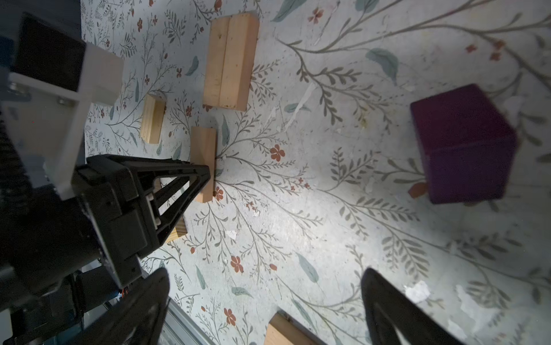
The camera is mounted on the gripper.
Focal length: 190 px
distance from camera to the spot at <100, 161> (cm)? 15.0
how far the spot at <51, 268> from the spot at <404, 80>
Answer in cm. 23.4
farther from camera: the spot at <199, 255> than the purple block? yes
